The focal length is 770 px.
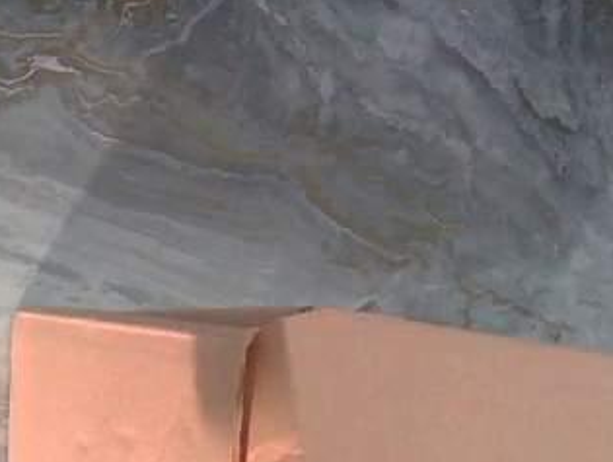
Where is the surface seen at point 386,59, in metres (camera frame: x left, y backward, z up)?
(-0.025, -0.252, 0.054)

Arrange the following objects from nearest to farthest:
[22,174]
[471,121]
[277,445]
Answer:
[277,445], [22,174], [471,121]

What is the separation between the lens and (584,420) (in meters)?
0.133

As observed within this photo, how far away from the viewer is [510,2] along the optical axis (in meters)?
0.290

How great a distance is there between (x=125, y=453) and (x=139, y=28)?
11.8cm

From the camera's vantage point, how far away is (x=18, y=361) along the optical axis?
0.558 ft

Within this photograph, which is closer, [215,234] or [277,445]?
[277,445]

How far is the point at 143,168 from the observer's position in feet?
0.651

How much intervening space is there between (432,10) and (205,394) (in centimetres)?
19.4

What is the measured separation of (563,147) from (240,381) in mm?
237

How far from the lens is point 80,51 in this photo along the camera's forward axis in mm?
190

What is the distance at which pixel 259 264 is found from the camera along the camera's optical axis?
0.719ft

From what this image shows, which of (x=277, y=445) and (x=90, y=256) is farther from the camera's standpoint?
(x=90, y=256)

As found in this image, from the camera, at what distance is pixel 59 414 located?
0.147 meters

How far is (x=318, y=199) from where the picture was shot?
0.765 feet

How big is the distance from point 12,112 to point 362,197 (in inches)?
4.35

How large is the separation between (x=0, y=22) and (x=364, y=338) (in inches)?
4.88

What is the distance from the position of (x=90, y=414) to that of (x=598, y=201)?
0.807ft

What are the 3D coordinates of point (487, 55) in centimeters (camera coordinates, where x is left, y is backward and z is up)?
(-6.3, -28.2, 6.1)

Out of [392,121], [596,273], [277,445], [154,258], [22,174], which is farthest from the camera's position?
[596,273]

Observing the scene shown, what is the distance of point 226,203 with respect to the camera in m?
0.214

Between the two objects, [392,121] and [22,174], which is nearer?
[22,174]

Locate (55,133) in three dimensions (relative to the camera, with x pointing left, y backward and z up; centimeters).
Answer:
(6.1, -18.5, 2.4)
